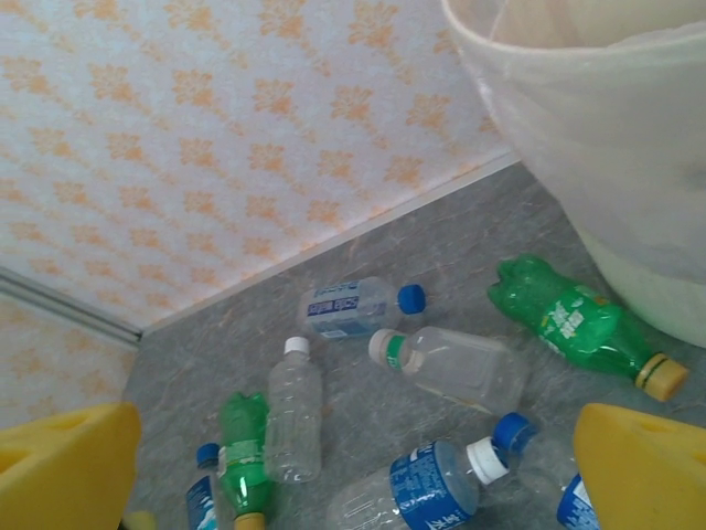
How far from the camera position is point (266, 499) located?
1.555 feet

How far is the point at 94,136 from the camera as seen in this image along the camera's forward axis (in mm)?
560

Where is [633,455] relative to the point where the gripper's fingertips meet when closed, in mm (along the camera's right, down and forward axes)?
(49, -1, -18)

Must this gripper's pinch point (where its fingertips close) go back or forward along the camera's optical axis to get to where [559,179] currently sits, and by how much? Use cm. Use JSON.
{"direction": "forward", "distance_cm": 10.3}

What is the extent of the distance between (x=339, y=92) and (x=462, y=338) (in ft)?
1.044

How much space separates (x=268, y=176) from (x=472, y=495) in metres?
0.463

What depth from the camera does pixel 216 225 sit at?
692 mm

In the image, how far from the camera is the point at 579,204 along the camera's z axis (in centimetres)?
20.2

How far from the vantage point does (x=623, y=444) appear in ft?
0.257

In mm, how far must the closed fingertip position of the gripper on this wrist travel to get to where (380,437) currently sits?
391

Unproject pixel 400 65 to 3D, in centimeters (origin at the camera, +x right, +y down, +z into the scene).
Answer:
(4.9, -22.1, 48.6)

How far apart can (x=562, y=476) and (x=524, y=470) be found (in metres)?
0.032

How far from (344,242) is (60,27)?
0.420 metres

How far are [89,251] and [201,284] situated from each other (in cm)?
19.4

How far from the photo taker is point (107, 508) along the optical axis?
0.081m

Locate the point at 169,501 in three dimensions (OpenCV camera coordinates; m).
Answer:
(-0.261, 0.334, 0.593)

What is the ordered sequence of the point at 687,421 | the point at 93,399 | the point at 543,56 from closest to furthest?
the point at 543,56
the point at 687,421
the point at 93,399

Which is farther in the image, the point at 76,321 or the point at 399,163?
the point at 76,321

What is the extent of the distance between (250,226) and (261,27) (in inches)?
12.45

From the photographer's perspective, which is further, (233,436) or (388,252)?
(388,252)

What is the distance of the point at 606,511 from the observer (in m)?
0.084

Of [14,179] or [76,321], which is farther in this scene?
[76,321]

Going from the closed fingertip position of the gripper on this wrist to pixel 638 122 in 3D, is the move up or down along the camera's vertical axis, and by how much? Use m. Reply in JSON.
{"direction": "up", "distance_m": 0.084}

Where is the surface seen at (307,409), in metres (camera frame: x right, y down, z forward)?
(-0.056, 0.164, 0.479)

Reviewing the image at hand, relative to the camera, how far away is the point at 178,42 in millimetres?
465

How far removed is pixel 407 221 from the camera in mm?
597

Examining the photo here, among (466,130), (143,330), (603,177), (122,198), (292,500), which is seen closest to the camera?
(603,177)
